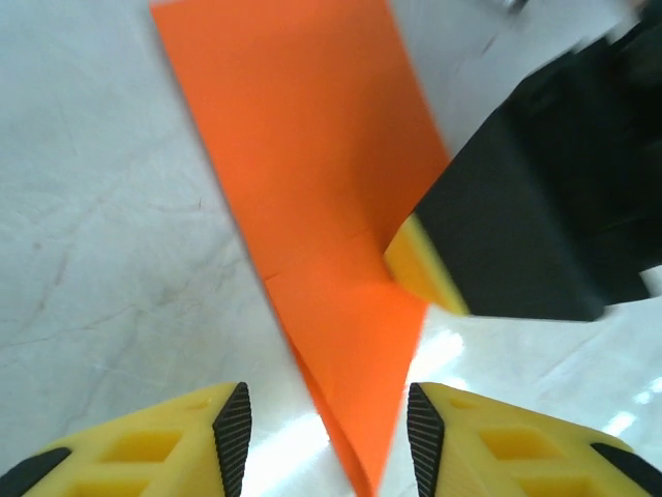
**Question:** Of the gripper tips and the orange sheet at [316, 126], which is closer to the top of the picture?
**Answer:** the orange sheet at [316, 126]

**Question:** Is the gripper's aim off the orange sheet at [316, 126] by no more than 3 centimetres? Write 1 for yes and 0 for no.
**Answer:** 0

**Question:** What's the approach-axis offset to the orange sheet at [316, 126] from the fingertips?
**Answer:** 9.2 centimetres

